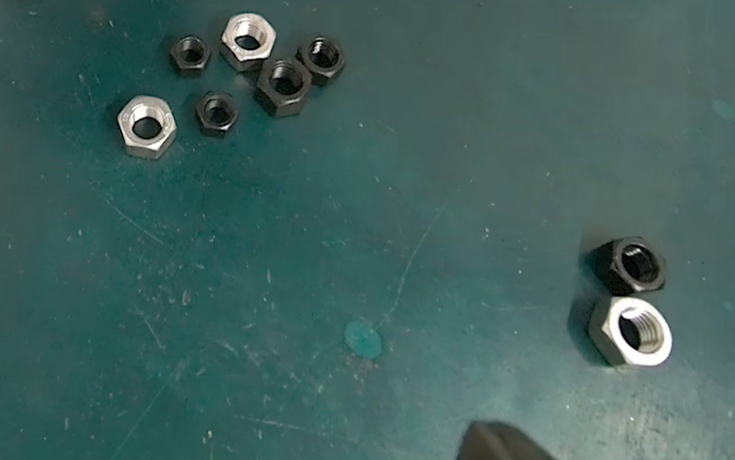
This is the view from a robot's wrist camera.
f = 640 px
Q1. I'd like the distance from the camera to point 113,351. Round it. Tell me briefly.
A1. 24 cm.

Q2. Need depth of point 613,61 from the camera. Round it. Answer in a sentence.
A2. It's 35 cm away.

Q3. Estimate how far from the lens point 382,393 is. Round it. Tell me briefly.
A3. Close to 27 cm.

Q4. Depth reading at point 142,169? Round it. Tell me briefly.
A4. Looks like 27 cm.

Q5. How far does point 613,61 sit from point 113,351? Round it. Answer in a sentence.
A5. The distance is about 27 cm.

Q6. What's the depth to point 364,295? Round it. Answer in a sentence.
A6. It's about 28 cm away.

